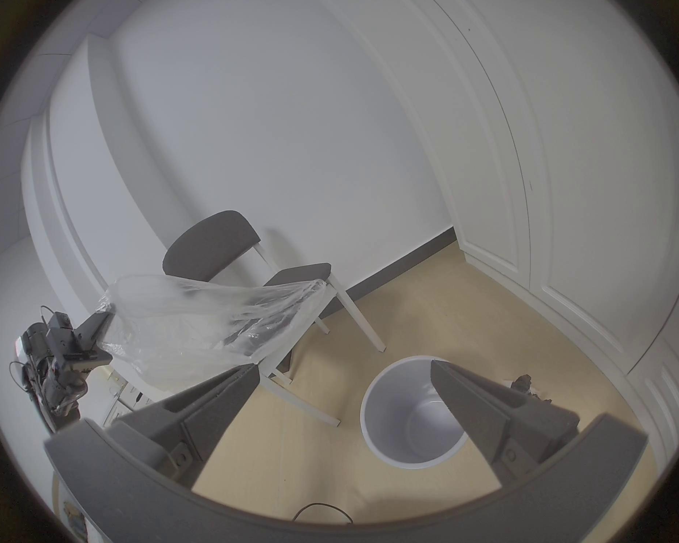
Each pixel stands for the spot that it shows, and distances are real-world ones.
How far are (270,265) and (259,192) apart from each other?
35.4cm

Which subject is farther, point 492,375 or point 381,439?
point 492,375

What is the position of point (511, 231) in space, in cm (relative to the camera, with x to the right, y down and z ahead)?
(49.3, -11.5, 41.5)

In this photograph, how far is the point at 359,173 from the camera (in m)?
0.810

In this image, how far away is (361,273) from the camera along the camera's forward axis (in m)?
1.028

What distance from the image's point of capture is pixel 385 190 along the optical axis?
852mm

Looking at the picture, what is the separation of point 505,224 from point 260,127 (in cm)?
101.2

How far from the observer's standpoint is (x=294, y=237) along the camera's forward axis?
915mm

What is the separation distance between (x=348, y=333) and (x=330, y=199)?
654 millimetres

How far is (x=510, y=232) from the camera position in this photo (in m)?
0.419

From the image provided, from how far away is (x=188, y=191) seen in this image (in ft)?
2.468

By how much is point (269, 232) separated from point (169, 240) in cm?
46.3

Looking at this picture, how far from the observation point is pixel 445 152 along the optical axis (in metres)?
0.503

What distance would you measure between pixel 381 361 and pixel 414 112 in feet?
3.020

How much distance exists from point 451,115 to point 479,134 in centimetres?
10.2

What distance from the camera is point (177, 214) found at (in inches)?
28.50

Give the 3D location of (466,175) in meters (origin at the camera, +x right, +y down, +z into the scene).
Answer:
(0.395, -0.297, 0.476)

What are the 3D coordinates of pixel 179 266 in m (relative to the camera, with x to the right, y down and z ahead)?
(-0.587, -0.020, 0.562)

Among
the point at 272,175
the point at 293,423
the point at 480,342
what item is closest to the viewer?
the point at 480,342

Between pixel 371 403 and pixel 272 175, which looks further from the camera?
pixel 272 175

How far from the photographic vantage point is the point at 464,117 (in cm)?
33.3

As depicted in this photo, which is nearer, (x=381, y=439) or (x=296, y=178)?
(x=381, y=439)

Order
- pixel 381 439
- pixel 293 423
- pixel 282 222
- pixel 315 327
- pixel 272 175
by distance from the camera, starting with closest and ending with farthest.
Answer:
pixel 381 439, pixel 293 423, pixel 272 175, pixel 282 222, pixel 315 327
